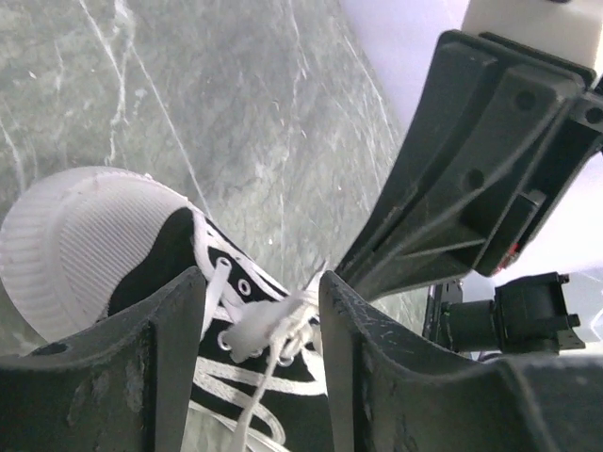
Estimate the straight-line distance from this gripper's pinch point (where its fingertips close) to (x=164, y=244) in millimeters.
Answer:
60

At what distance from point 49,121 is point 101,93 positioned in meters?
0.038

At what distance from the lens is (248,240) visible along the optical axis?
0.289m

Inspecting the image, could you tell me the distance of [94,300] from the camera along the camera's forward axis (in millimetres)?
152

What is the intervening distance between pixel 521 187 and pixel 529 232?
32 millimetres

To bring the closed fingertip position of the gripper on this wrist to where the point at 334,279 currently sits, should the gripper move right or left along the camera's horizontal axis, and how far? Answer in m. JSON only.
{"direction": "right", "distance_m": 0.025}

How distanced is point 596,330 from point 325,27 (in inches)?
17.33

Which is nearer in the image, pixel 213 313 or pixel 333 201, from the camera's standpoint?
pixel 213 313

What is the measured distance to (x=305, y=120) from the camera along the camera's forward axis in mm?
398

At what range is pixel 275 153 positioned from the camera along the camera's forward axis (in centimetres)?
34.3

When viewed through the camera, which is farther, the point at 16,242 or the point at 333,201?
the point at 333,201

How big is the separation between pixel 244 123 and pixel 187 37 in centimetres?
7.4

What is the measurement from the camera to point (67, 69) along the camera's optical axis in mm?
209

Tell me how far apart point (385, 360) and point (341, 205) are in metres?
0.343

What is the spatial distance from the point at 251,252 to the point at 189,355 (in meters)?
0.166

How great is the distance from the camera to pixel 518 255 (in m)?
0.205

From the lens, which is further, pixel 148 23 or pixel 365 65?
pixel 365 65

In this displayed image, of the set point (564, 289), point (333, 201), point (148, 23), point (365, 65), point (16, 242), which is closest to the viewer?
point (16, 242)

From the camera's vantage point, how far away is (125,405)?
0.071m

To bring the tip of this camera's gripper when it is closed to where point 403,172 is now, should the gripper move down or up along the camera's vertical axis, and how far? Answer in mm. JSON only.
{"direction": "up", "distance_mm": 41}

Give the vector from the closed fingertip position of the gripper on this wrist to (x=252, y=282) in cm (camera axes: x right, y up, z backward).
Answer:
(-1.1, -1.1, -6.5)

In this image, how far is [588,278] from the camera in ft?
1.451

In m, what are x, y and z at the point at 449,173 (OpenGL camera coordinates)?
(0.060, 0.021, -0.168)

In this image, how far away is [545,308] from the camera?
1.480 feet

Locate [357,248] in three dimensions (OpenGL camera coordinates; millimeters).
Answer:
(24, -10, -179)

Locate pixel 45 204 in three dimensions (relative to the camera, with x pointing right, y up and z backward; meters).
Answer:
(-0.096, 0.008, -0.147)

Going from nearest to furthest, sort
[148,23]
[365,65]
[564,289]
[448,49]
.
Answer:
[448,49]
[148,23]
[564,289]
[365,65]
